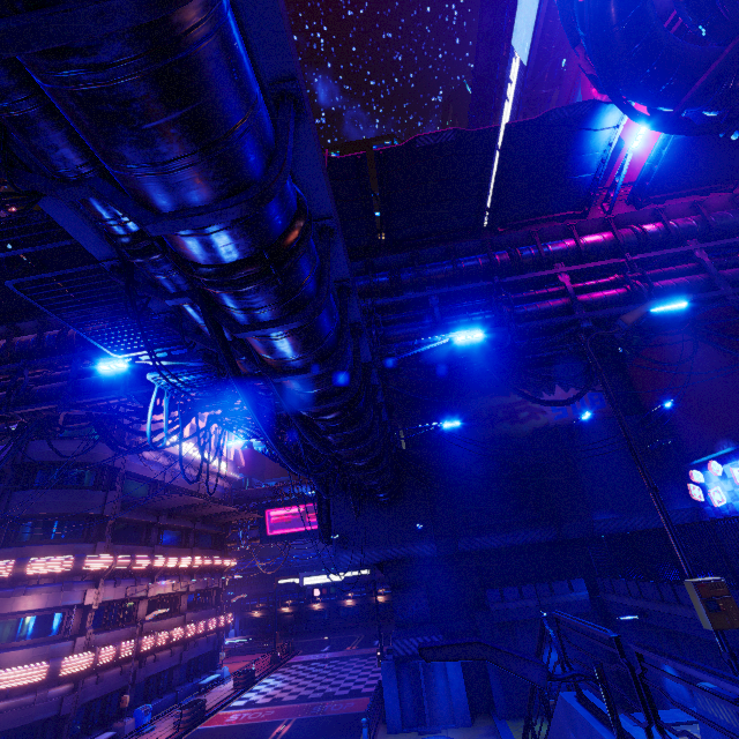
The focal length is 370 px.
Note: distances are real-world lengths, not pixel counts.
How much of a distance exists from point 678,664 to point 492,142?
13.8 m

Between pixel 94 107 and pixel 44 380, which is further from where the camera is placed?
pixel 44 380

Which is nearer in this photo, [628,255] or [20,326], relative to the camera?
[628,255]

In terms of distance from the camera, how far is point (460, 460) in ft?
75.8

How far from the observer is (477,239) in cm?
1541

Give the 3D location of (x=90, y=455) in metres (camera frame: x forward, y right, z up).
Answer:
(23.36, -17.63, -5.44)

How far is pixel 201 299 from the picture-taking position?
17.9 ft

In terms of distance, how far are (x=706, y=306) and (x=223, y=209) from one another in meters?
16.7

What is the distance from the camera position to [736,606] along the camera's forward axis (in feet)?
14.0

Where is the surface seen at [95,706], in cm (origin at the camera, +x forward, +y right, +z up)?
(2064, -1532, -1880)

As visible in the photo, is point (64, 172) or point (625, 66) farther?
point (625, 66)

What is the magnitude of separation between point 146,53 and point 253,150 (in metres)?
1.10

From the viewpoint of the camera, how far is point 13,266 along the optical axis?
14.4 m

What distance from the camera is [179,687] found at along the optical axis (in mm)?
27328

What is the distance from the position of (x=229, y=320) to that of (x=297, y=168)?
240 cm

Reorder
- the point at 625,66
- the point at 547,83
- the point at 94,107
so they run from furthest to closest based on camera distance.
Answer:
the point at 547,83, the point at 625,66, the point at 94,107

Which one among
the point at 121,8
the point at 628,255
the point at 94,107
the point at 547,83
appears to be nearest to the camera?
the point at 121,8

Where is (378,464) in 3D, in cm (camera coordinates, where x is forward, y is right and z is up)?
(1450, 34, -374)

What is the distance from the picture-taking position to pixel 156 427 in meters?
27.6

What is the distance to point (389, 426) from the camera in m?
15.5

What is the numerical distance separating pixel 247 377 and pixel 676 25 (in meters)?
14.2

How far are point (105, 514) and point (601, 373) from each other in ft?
91.0

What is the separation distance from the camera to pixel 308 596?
992 inches
